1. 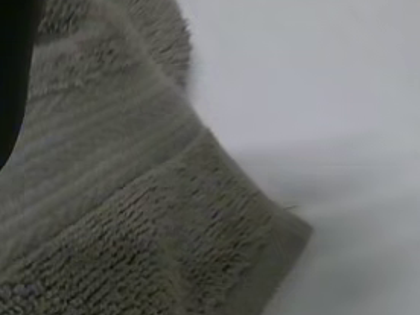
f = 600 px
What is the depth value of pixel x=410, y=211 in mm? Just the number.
289
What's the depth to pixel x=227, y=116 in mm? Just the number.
281
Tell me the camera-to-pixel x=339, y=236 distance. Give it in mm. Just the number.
261
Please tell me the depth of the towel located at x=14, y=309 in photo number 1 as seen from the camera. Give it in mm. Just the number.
190
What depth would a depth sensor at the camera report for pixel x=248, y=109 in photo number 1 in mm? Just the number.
289
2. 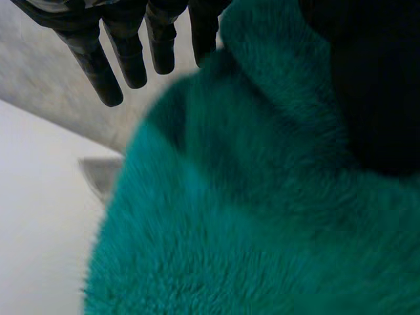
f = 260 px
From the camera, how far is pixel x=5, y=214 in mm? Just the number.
366
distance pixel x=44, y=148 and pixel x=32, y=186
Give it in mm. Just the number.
72
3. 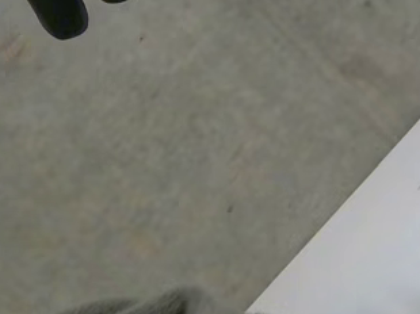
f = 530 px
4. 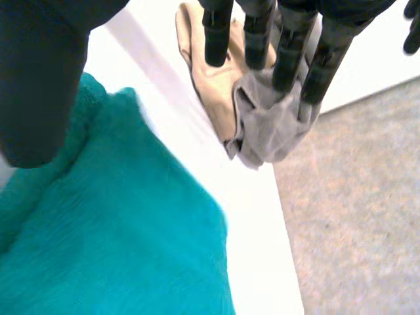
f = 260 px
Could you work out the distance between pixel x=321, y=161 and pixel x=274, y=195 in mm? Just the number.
191
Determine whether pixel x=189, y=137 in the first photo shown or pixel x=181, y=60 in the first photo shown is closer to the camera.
pixel x=189, y=137 in the first photo shown
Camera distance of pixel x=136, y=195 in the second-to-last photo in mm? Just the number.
644
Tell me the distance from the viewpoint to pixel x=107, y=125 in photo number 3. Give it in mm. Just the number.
639
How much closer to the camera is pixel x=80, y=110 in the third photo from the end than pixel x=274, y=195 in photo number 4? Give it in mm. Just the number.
179
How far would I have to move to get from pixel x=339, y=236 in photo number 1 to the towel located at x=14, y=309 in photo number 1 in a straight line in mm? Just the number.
134
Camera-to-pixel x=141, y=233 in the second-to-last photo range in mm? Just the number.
647
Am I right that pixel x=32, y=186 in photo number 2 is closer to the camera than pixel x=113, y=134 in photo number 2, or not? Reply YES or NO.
YES
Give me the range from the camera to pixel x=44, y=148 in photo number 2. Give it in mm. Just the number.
433
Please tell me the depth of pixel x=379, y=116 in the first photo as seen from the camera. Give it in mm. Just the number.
328
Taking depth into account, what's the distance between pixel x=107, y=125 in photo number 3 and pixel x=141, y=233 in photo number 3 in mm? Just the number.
134
